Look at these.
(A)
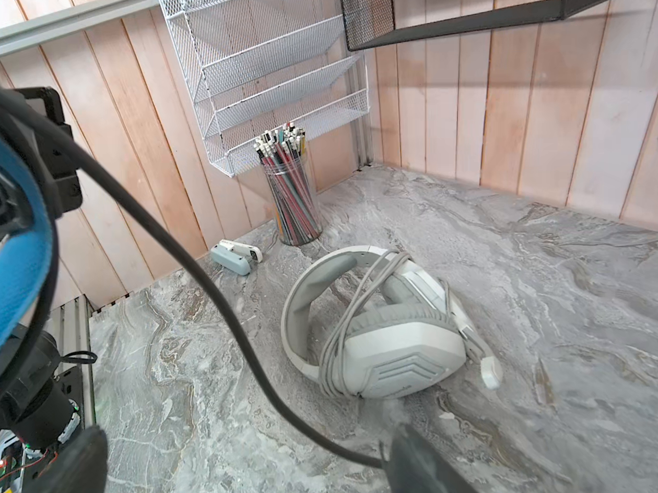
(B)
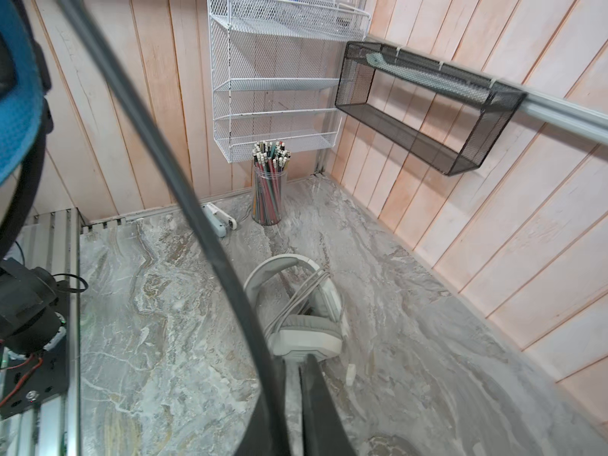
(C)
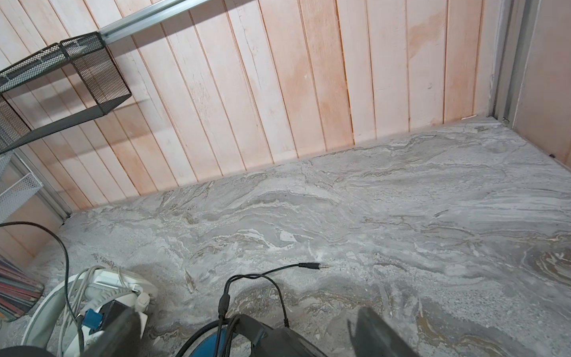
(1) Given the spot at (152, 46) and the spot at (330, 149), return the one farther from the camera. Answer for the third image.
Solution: the spot at (330, 149)
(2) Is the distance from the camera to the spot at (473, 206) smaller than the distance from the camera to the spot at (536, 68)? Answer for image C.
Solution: yes
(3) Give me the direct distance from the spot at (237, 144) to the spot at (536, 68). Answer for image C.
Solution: 58.1 centimetres
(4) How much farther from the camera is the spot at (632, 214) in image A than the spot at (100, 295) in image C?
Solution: 23.2 centimetres
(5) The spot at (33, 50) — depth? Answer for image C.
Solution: 53.6 centimetres
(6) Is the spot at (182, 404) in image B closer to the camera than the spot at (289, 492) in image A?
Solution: no
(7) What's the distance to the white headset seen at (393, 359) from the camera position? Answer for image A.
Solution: 32.0 centimetres
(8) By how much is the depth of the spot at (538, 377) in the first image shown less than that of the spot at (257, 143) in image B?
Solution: 19.2 centimetres
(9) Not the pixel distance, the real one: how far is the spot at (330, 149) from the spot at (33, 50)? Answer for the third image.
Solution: 74.1 centimetres
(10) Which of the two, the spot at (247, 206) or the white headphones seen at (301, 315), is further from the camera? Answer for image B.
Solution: the spot at (247, 206)
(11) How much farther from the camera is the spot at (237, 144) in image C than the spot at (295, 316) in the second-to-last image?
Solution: 27.9 centimetres
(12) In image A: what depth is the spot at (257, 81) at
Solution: 64.5 centimetres
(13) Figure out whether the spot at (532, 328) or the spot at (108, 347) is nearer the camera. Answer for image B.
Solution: the spot at (108, 347)
